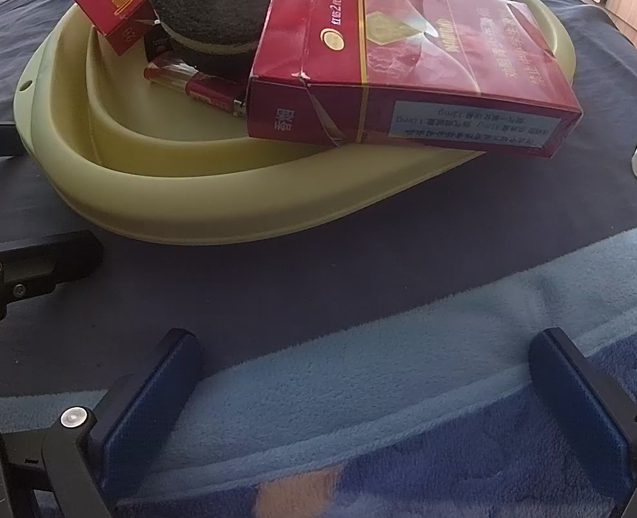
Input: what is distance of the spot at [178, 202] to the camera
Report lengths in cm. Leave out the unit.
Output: 10.2
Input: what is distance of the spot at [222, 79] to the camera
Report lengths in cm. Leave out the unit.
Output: 15.4
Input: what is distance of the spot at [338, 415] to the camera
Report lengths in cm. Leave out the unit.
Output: 10.0
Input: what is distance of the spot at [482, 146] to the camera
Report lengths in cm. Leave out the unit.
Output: 10.6
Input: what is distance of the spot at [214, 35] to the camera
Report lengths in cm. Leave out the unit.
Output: 12.3
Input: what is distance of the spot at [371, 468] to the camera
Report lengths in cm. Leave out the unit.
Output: 9.3
